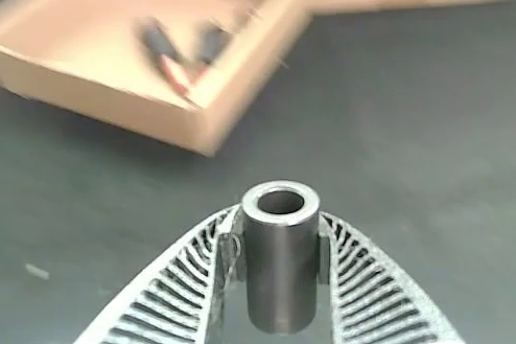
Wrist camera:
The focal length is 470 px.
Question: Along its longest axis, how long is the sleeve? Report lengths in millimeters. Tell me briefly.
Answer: Roughly 41 millimetres.

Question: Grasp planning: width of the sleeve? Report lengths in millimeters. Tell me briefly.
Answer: Close to 19 millimetres.

